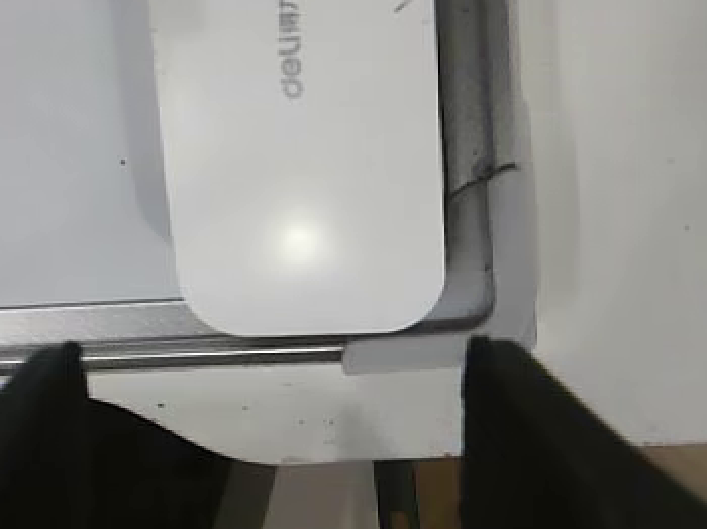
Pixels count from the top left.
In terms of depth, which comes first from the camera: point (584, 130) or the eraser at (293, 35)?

The eraser at (293, 35).

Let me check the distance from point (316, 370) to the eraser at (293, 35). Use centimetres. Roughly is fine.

10 centimeters.

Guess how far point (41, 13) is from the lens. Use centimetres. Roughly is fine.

24 centimeters.

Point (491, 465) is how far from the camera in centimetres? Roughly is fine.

11 centimeters.

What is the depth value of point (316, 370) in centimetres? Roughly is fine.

27 centimeters.

